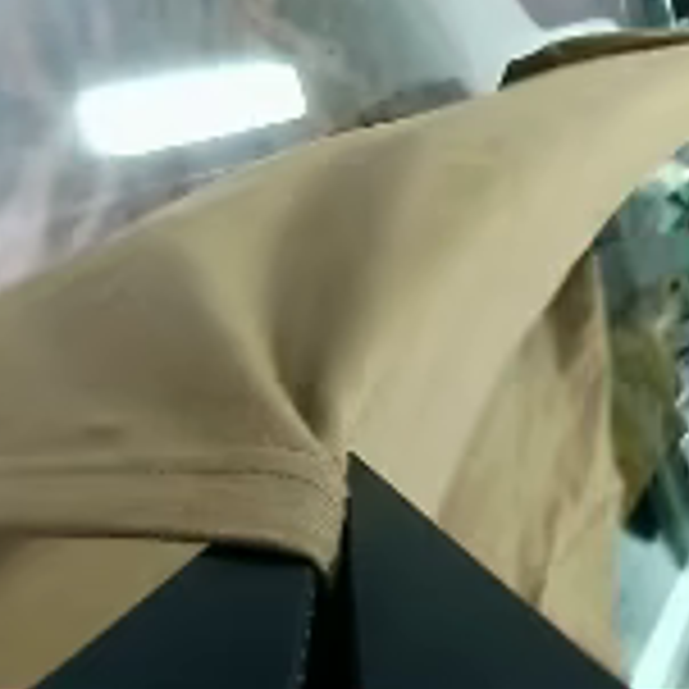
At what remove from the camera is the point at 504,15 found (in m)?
0.767

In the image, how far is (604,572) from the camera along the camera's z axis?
77.6 centimetres

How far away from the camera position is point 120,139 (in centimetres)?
42.7

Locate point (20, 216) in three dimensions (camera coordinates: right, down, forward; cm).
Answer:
(-11.3, -4.5, 38.2)

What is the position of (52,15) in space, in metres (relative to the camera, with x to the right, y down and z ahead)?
(-0.108, -0.122, 0.403)

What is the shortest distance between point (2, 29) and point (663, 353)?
0.659 m

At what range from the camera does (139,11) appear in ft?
1.456

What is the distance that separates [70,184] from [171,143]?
0.062m

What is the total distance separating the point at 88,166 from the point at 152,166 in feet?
0.112

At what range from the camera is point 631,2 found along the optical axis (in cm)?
103.1

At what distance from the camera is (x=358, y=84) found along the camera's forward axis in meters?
0.585

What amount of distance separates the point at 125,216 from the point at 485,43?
39.1 cm

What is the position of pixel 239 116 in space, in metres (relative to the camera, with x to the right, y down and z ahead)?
(-0.047, -0.103, 0.494)

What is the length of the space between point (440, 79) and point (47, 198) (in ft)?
1.115

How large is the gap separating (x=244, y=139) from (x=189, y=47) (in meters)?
0.048

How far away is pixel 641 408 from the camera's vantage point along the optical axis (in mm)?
880

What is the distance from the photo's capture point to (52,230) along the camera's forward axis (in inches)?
15.53

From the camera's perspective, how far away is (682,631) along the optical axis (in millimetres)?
908
